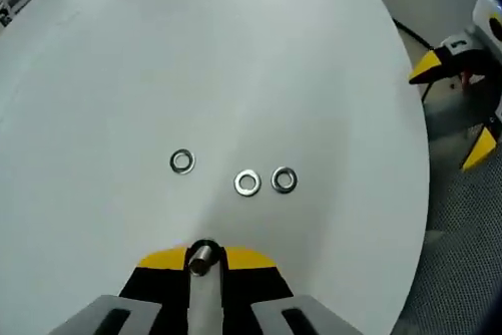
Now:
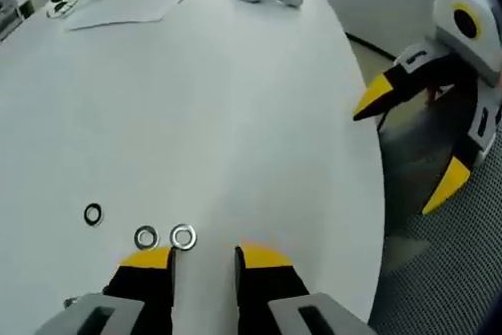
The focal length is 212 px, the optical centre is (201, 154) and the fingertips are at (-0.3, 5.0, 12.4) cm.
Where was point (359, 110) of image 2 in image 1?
[414, 76]
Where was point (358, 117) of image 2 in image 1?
[413, 82]
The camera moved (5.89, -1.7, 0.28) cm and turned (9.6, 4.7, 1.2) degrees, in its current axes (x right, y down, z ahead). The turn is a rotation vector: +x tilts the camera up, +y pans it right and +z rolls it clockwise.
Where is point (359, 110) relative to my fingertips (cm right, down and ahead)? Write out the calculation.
Match in image 1: (414, 76)
Lens distortion: too large to triangulate
Depth ~ 14.5 cm
Right of the camera ~ 13.8 cm
Down from the camera ~ -3.8 cm
Offset = (right, down, depth) - fingertips = (13.8, -3.8, 14.5) - (-0.3, 5.0, 12.4) = (14.1, -8.8, 2.1) cm
Would closing now pinch that exact spot? no
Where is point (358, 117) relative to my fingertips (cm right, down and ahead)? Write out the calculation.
Match in image 1: (413, 82)
Lens distortion: too large to triangulate
Depth ~ 14.8 cm
Right of the camera ~ 13.8 cm
Down from the camera ~ -3.2 cm
Offset = (right, down, depth) - fingertips = (13.8, -3.2, 14.8) - (-0.3, 5.0, 12.4) = (14.1, -8.2, 2.4) cm
Would closing now pinch that exact spot? no
